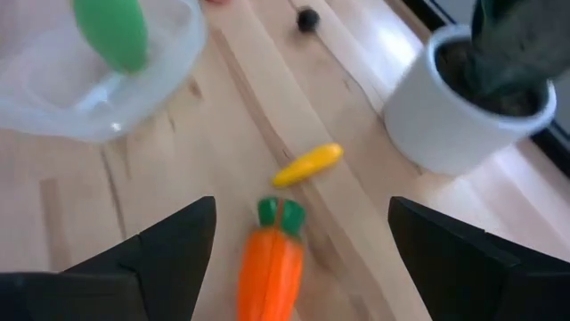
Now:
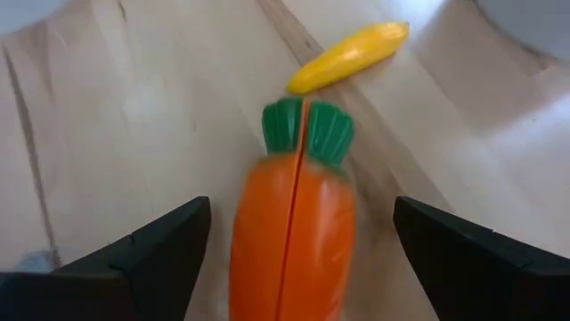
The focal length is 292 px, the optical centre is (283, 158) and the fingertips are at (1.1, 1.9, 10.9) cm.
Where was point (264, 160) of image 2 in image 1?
[258, 229]
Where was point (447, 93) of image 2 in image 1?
[364, 188]
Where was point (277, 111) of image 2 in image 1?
[266, 204]
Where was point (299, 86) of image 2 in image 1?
[279, 183]
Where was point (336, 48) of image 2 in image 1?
[301, 161]
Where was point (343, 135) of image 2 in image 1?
[299, 218]
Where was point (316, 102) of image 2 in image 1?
[286, 200]
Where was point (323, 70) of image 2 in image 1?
[293, 175]
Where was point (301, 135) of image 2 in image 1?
[277, 218]
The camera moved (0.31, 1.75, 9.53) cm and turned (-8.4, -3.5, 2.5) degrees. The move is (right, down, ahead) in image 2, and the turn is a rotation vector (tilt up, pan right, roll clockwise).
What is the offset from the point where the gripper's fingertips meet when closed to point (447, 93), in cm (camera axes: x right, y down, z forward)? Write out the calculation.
Match in image 1: (364, 188)
Lens distortion: small
Corrected for the turn = (364, 188) rotated by (8.4, 3.5, -2.5) degrees = (384, 141)
Disparity in x = 384 - 447 = -63 px
Pixels from centre = 384 - 283 = 101 px
Depth = (focal length * move right - pixels from centre * move ahead) / disparity = (292 * 0.31 - 101 * 9.53) / (-63) = (90.52 - 962.53) / (-63) = -872.01 / (-63) = 13.8 cm
Right of the camera = (x - centre x) * depth / focal length = (447 - 283) * 13.8 / 292 = 7.8 cm
Down from the camera = (y - centre y) * depth / focal length = (93 - 158) * 13.8 / 292 = -3.1 cm
Offset = (right, down, depth) - fingertips = (7.8, -3.1, 13.8) - (1.1, 1.9, 10.9) = (6.7, -5.0, 2.9) cm
Between the fingers? no
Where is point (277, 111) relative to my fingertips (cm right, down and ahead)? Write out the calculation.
Match in image 1: (266, 204)
Lens distortion: small
Corrected for the turn = (266, 204) rotated by (8.4, 3.5, -2.5) degrees = (285, 161)
Disparity in y = 161 - 111 = 50 px
Pixels from centre = 161 - 158 = 3 px
Depth = (focal length * move down - pixels from centre * move ahead) / disparity = (292 * 1.75 - 3 * 9.53) / 50 = (511 - 28.59) / 50 = 482.41 / 50 = 9.6 cm
Right of the camera = (x - centre x) * depth / focal length = (277 - 283) * 9.6 / 292 = -0.2 cm
Down from the camera = (y - centre y) * depth / focal length = (111 - 158) * 9.6 / 292 = -1.5 cm
Offset = (right, down, depth) - fingertips = (-0.2, -1.5, 9.6) - (1.1, 1.9, 10.9) = (-1.3, -3.4, -1.3) cm
Between the fingers? no
